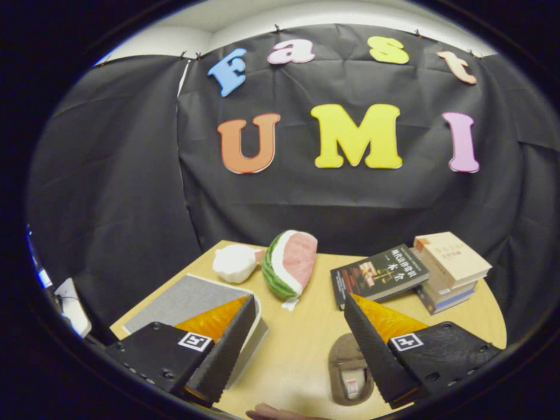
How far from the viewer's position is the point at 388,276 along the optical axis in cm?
41.0

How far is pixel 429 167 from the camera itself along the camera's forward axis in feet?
1.801

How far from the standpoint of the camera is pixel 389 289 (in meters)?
0.370

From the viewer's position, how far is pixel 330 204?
757 millimetres

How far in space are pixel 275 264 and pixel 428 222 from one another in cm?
65.7

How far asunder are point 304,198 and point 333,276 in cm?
40.5

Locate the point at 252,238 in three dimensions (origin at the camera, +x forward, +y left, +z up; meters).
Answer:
(0.950, 0.141, -0.165)

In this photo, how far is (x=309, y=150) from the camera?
2.399 feet

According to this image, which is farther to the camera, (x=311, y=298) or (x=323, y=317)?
(x=311, y=298)

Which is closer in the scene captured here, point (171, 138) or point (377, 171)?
point (377, 171)

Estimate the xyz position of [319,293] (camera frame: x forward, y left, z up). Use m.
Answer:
(0.501, -0.112, -0.287)

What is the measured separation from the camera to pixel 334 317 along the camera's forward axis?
1.306 ft

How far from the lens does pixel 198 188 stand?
3.278ft

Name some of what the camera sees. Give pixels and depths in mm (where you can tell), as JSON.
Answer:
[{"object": "wooden table", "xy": [301, 344], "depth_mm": 325}, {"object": "watermelon-slice toy", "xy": [289, 263], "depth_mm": 497}, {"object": "storage box", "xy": [193, 300]}, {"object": "dark book", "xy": [380, 273], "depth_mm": 434}]

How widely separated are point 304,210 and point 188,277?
0.565 m

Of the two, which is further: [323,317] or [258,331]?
[323,317]

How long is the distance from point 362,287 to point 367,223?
37.4 centimetres

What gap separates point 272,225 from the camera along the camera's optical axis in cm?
89.1
